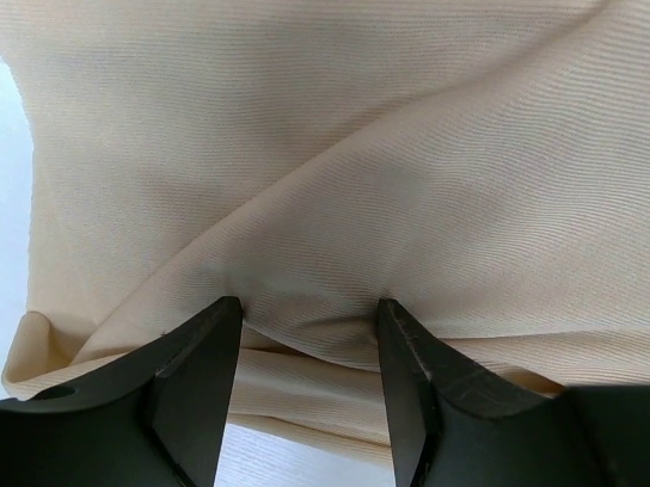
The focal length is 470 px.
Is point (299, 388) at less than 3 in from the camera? no
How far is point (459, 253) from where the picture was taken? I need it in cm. around 12.8 cm
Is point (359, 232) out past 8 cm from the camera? yes
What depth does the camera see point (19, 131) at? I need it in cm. around 14.1 cm
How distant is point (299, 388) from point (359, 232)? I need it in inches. around 2.6 in
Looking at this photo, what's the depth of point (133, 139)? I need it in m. around 0.131 m
